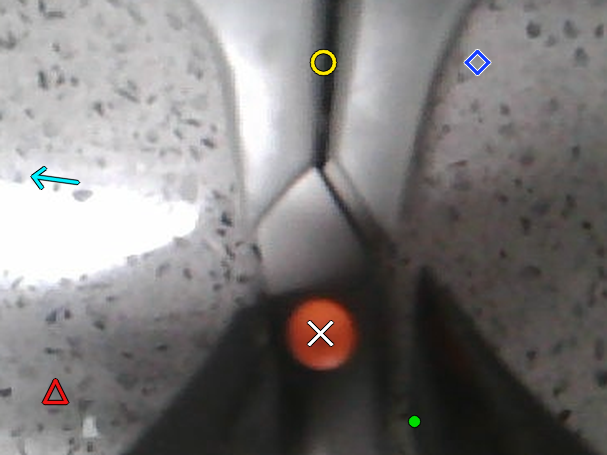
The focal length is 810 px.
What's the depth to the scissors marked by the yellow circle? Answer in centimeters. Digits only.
10.7
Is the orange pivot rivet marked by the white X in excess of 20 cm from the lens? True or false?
False
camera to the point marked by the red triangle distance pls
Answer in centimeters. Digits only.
13.0
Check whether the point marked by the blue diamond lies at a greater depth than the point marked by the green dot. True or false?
True
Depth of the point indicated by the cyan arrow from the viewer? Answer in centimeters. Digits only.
12.3
